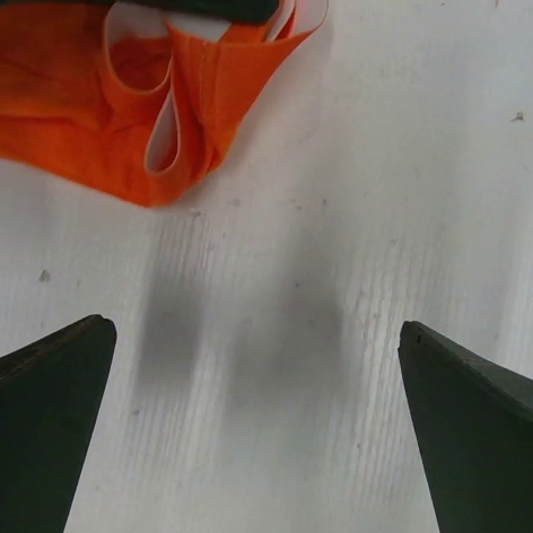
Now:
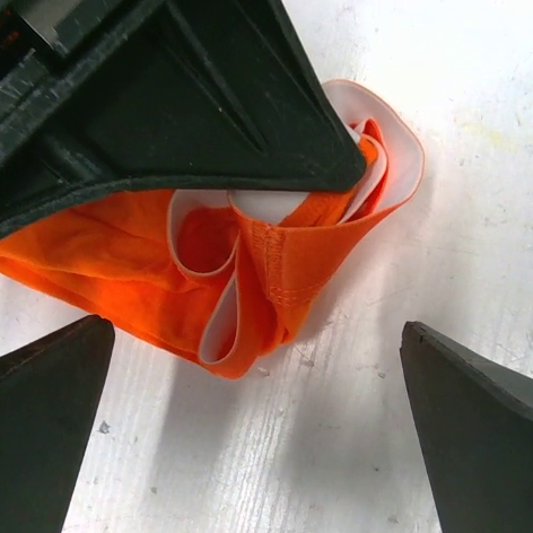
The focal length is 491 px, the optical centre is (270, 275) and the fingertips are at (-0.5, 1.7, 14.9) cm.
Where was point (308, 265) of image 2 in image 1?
[239, 84]
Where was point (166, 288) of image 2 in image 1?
[92, 128]
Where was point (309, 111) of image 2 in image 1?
out of view
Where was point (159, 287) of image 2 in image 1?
[86, 127]
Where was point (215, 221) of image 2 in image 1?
[140, 55]
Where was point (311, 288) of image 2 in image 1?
[239, 110]
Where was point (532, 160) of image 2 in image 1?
[418, 18]
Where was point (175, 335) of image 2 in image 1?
[104, 174]
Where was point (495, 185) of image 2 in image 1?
[389, 41]
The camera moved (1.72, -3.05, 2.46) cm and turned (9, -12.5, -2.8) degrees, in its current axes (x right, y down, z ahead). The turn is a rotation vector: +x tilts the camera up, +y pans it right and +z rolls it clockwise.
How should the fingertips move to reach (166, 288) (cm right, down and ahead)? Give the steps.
Same point in image 1: (92, 128)
Lens distortion: small
Without the rotation = (92, 128) rotated by (-9, 12.5, 2.8) degrees = (215, 209)
Disparity in y = 209 - 288 = -79 px
Pixels from centre = 209 - 275 = -66 px
Depth = (focal length * move down - pixels from centre * move ahead) / disparity = (491 * (-3.05) - (-66) * 2.46) / (-79) = (-1497.55 - (-162.36)) / (-79) = -1335.19 / (-79) = 16.9 cm
Right of the camera = (x - centre x) * depth / focal length = (166 - 270) * 16.9 / 491 = -3.6 cm
Down from the camera = (y - centre y) * depth / focal length = (288 - 275) * 16.9 / 491 = 0.4 cm
Offset = (right, down, depth) - fingertips = (-3.6, 0.4, 16.9) - (-0.5, 1.7, 14.9) = (-3.1, -1.3, 2.0) cm
Between the fingers? no
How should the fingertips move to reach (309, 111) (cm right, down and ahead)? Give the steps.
Same point in image 1: out of view, so can't triangulate
Estimated depth: about 13.6 cm
Right of the camera = (x - centre x) * depth / focal length = (309 - 270) * 13.6 / 491 = 1.1 cm
Down from the camera = (y - centre y) * depth / focal length = (111 - 275) * 13.6 / 491 = -4.5 cm
Offset = (right, down, depth) - fingertips = (1.1, -4.5, 13.6) - (-0.5, 1.7, 14.9) = (1.6, -6.2, -1.3) cm
Between the fingers? no
